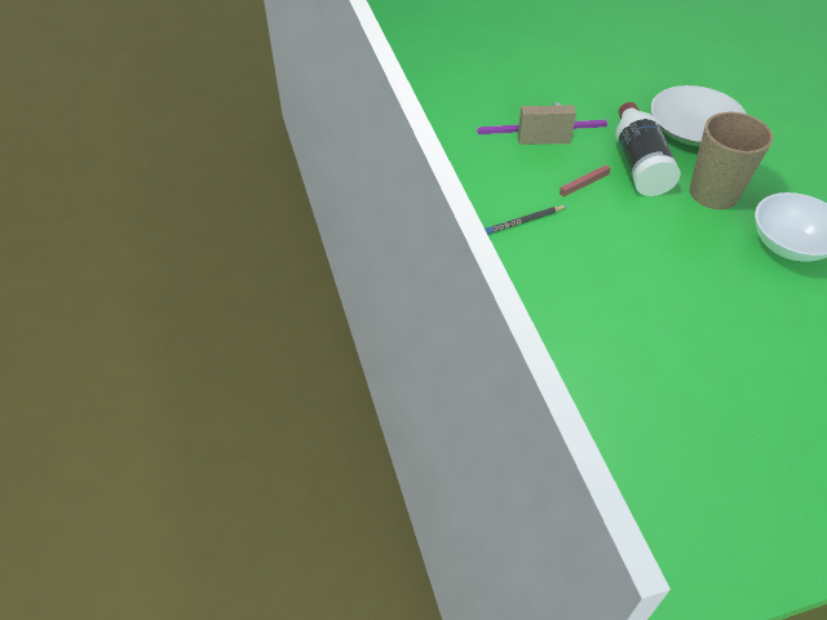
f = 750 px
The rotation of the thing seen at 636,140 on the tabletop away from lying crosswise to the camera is 85°.
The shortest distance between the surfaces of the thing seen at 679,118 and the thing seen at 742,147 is 0.037 meters.
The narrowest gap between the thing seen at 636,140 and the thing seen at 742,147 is 0.022 meters.
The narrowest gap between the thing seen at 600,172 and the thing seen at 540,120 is 0.078 meters.
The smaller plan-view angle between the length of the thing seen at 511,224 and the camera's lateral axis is 24°.
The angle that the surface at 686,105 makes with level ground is 37°.
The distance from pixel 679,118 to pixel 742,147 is 0.168 meters.
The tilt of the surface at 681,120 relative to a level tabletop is 1°.
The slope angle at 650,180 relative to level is 90°.
